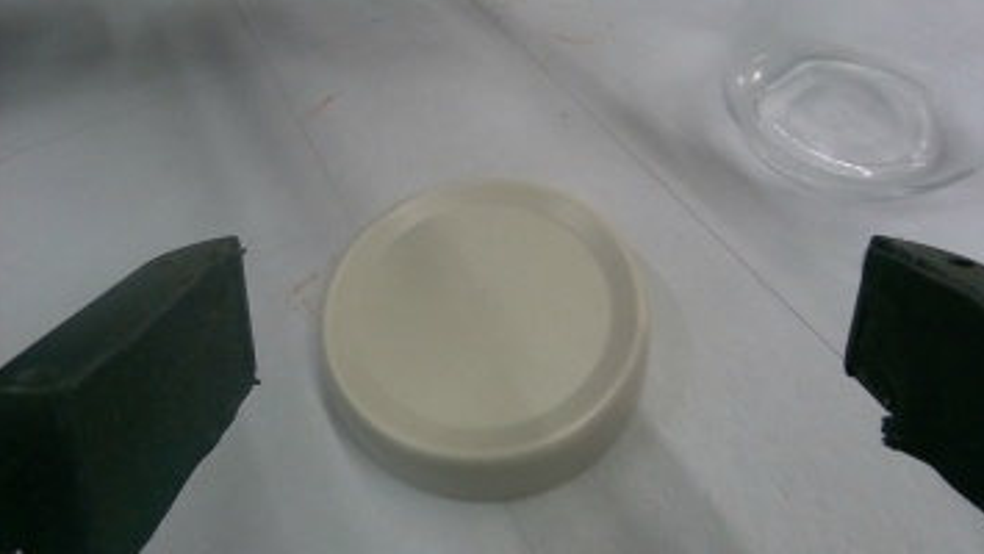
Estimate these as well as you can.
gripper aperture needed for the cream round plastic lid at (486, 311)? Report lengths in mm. 77 mm.
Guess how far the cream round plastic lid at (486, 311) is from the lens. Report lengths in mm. 152 mm.
